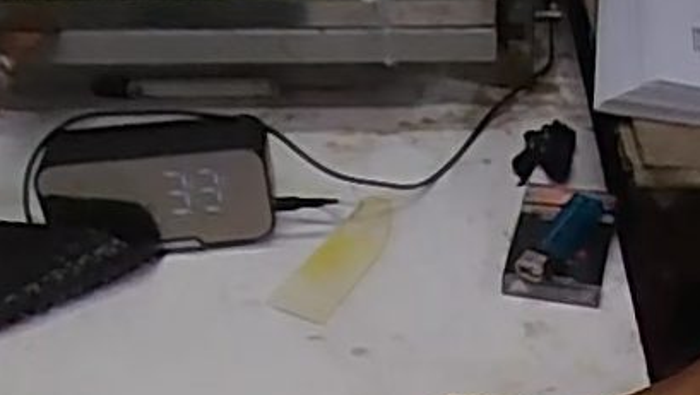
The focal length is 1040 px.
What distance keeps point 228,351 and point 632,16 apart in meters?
0.35

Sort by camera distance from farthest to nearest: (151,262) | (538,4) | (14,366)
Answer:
1. (538,4)
2. (151,262)
3. (14,366)

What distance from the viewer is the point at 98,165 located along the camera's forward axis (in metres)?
0.66

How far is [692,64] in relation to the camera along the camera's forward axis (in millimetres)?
627

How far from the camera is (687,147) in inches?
23.52

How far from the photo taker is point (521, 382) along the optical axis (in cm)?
57.7

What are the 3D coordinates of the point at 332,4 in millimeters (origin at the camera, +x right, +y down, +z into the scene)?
(-11, -135, 742)

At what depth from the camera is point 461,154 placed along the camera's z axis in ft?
2.52

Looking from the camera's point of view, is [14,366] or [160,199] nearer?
[14,366]

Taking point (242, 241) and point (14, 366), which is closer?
point (14, 366)

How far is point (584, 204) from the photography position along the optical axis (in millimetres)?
662

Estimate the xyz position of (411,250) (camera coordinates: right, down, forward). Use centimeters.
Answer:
(4.1, 3.5, 67.8)

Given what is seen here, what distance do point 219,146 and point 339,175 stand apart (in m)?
0.08

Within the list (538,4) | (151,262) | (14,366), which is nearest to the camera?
(14,366)

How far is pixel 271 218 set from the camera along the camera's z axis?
68.5cm

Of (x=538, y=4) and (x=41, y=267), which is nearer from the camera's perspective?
(x=41, y=267)

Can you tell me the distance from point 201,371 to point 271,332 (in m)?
0.05

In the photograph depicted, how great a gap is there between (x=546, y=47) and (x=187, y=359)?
17.60 inches

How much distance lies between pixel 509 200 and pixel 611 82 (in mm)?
128

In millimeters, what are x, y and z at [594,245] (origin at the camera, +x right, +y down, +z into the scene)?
(159, 31, 659)

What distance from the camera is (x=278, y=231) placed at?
693 millimetres

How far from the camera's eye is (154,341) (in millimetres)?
616

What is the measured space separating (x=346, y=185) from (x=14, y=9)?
271mm
